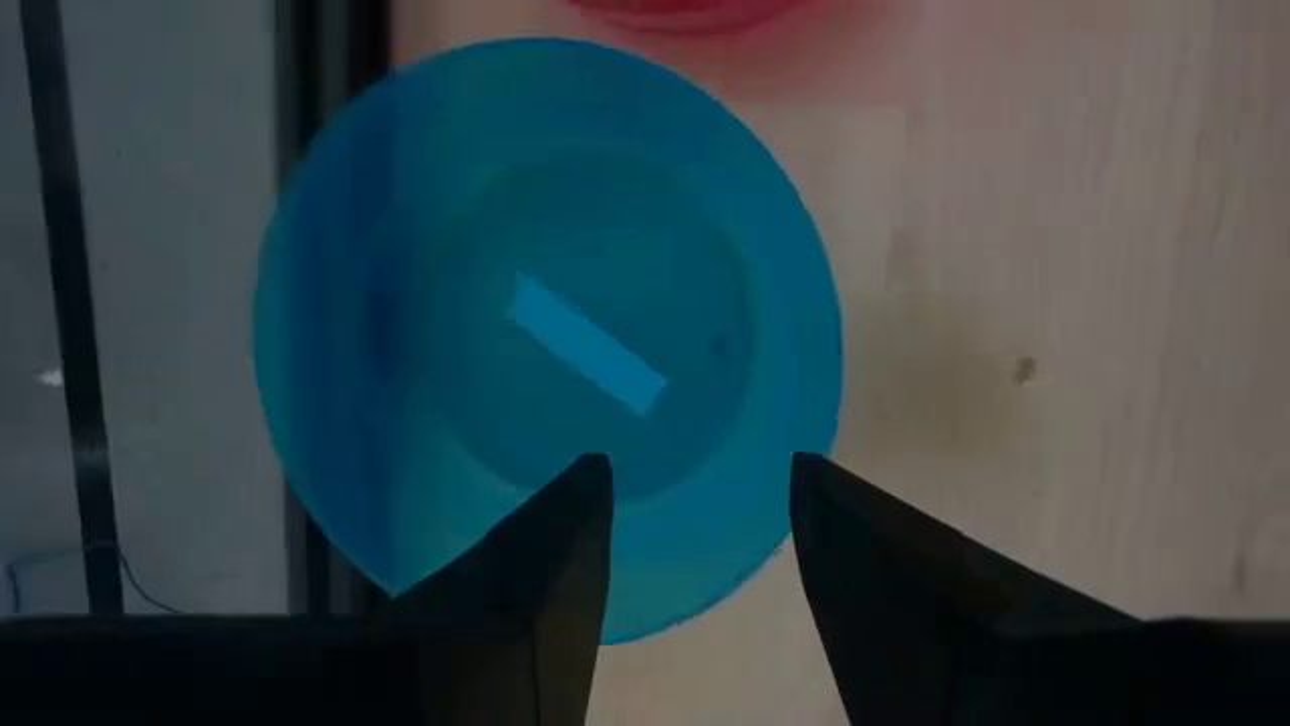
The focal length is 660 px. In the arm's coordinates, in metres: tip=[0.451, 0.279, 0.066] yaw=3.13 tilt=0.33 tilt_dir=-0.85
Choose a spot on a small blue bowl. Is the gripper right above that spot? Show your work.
Small blue bowl: pixel (547, 333)
Going straight down, the gripper lands at: (735, 436)
Error right in the image ≈ -0.044 m
Error up in the image ≈ 0.023 m
Image right, in the arm's axes = (cos(yaw), sin(yaw)) = (cos(3.13), sin(3.13)) = (-1.000, 0.012)
Image up, in the arm's axes = (-sin(yaw), cos(yaw)) = (-0.012, -1.000)
Move = error right × image right + error up × image up = -0.044 × (-1.000, 0.012) + 0.023 × (-0.012, -1.000) = (0.044, -0.024) m
Target = tip + move = (0.451, 0.279) + (0.044, -0.024) = (0.495, 0.255) m
Distance to move = √(0.044² + (-0.024)²) = 0.050 m
Lined up (within 0.02 m)? 0.050 ≥ 0.02, so no
